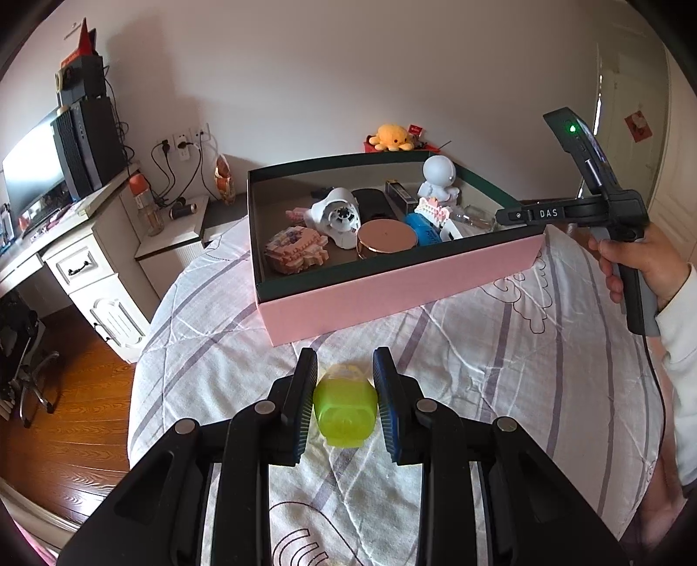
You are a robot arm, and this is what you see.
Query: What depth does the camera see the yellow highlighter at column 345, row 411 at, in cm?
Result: 9.3
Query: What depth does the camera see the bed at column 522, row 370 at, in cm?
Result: 16.2
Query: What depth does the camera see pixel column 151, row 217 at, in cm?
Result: 84.6
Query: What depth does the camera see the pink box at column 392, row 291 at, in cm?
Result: 19.3
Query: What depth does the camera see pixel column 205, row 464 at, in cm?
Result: 5.9
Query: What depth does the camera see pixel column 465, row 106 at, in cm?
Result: 121.3
